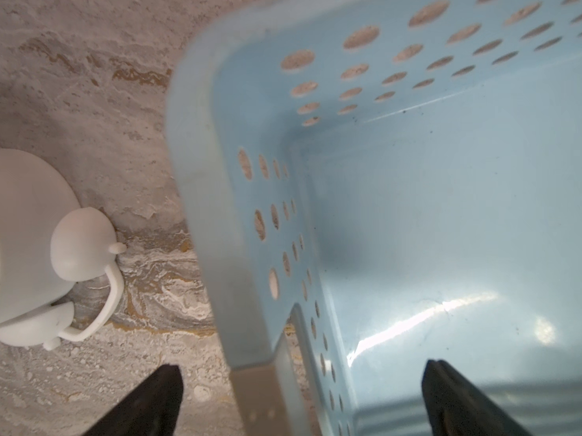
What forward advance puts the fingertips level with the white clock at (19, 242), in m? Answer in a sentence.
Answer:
Depth-wise, along the approach, the white clock at (19, 242) lies in front of the fingers by 0.038 metres.
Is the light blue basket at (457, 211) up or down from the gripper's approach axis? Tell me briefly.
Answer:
You'd move up.
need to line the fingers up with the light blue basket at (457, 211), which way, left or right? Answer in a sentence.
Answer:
To center on the light blue basket at (457, 211), the arm must translate right.
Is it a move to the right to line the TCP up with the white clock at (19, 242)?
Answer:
No
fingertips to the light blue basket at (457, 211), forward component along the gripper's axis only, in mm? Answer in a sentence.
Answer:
The approach depth from the fingertips to the light blue basket at (457, 211) is about 52 millimetres.
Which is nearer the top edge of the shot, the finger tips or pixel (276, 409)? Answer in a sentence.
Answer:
The finger tips are closer to the top edge than pixel (276, 409).
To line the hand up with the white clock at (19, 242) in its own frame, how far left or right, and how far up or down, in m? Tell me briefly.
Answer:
Go 0.126 metres to the left and 0.027 metres up.
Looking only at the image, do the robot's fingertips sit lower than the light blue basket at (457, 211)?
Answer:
Yes.
